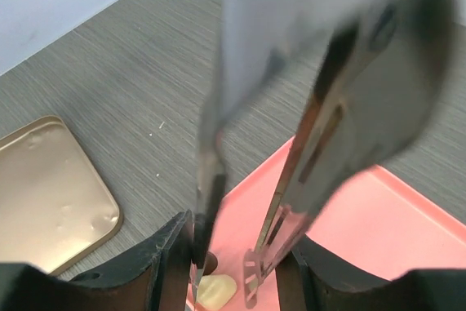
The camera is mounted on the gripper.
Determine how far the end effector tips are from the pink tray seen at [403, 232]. 21.0 cm
